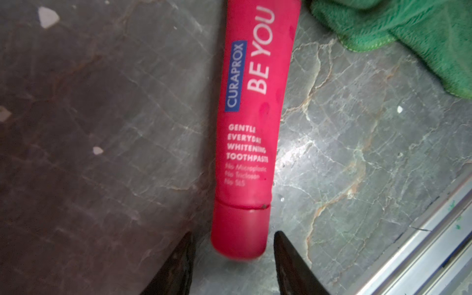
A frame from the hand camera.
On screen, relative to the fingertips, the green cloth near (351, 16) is higher.
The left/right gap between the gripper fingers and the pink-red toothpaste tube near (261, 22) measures 1.2 cm right.
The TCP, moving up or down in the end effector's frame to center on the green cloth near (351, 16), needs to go 10.7 cm up.
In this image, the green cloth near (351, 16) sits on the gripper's right.
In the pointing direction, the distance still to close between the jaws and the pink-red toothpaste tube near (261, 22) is 3.1 cm.
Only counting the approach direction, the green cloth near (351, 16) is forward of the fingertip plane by 5.3 cm.
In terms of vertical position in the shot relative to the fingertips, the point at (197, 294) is further down.
